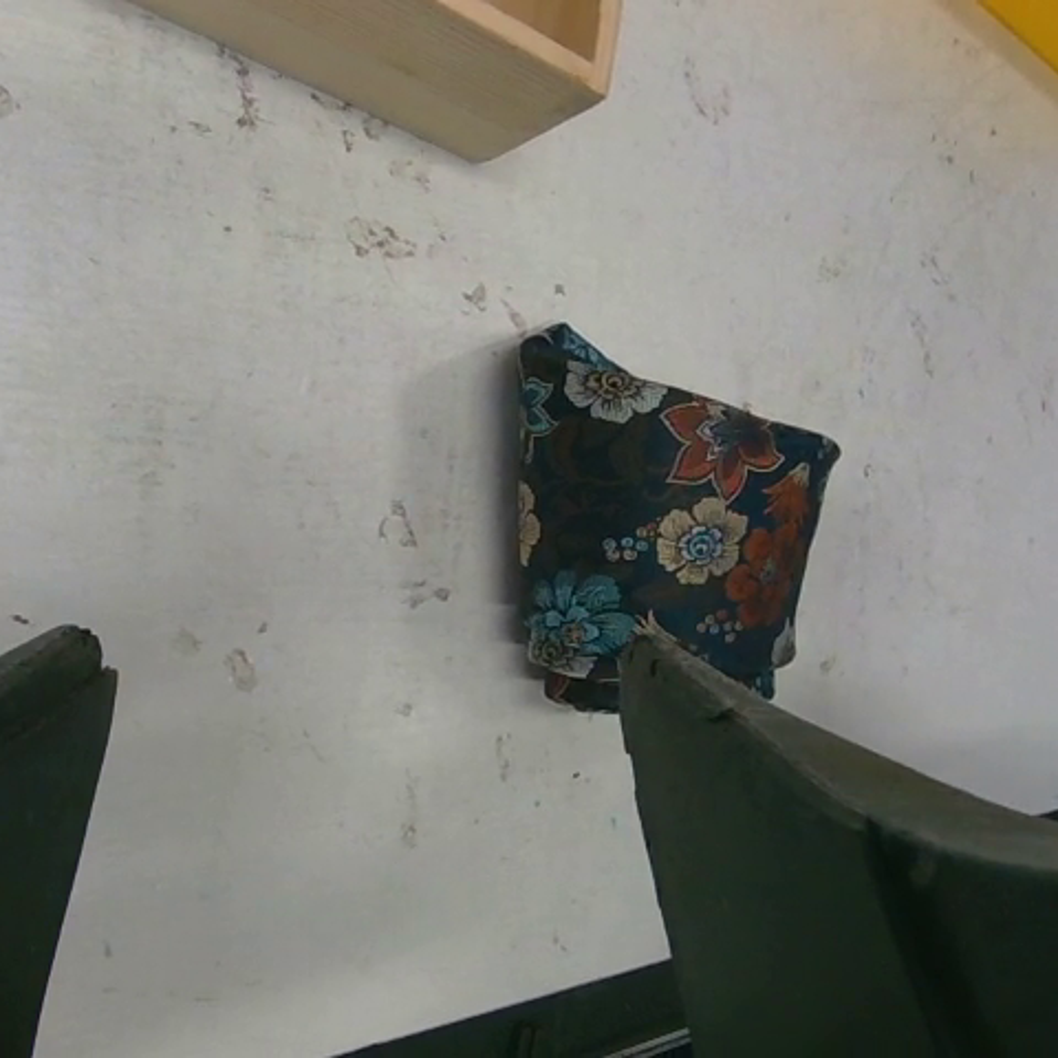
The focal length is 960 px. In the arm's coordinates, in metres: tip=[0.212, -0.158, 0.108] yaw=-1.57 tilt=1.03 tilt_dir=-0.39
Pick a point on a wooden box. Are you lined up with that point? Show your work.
Wooden box: at (470, 71)
Spot straight below the gripper: (154, 618)
Offset right in the image ≈ 0.062 m
Offset up in the image ≈ 0.135 m
Image right, in the arm's axes = (cos(yaw), sin(yaw)) = (cos(-1.57), sin(-1.57)) = (0.001, -1.000)
Image up, in the arm's axes = (-sin(yaw), cos(yaw)) = (1.000, 0.001)
Move = offset right * image right + offset up * image up = 0.062 * (0.001, -1.000) + 0.135 * (1.000, 0.001) = (0.135, -0.062) m
New position = tip + move = (0.212, -0.158) + (0.135, -0.062) = (0.347, -0.220) m
Length of the move = sqrt(0.135^2 + (-0.062)^2) = 0.149 m
Lined up (within 0.02 m)? 0.149 >= 0.02, so no
